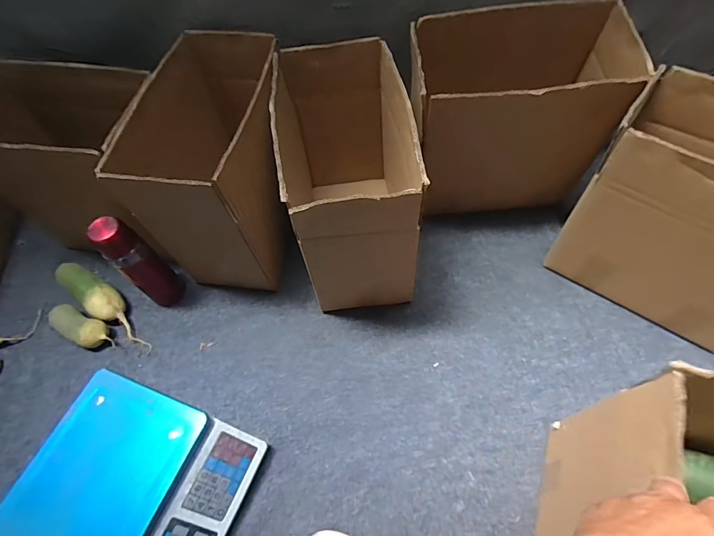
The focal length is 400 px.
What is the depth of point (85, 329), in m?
0.77
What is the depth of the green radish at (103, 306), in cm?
81.6
